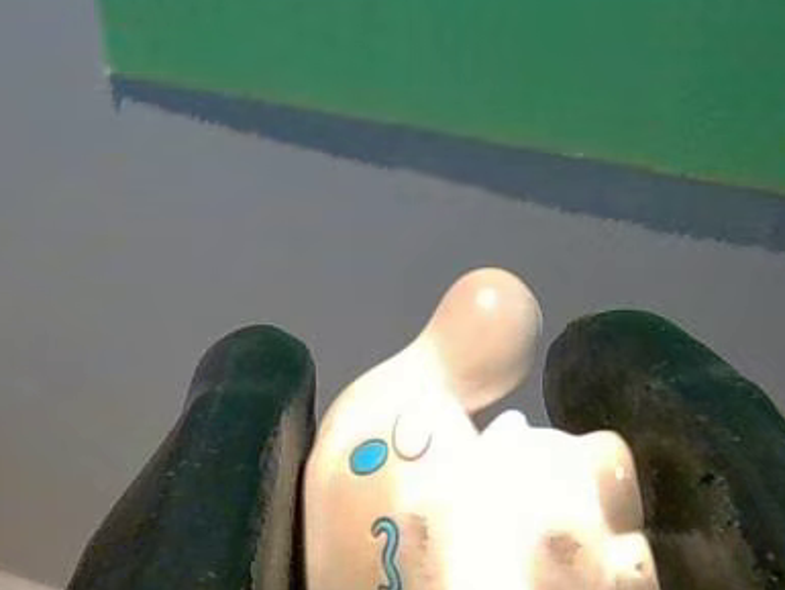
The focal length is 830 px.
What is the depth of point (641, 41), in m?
0.339
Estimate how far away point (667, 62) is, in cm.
33.9
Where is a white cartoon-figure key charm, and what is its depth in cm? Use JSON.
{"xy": [457, 539], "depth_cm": 7.5}
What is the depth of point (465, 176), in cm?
40.0
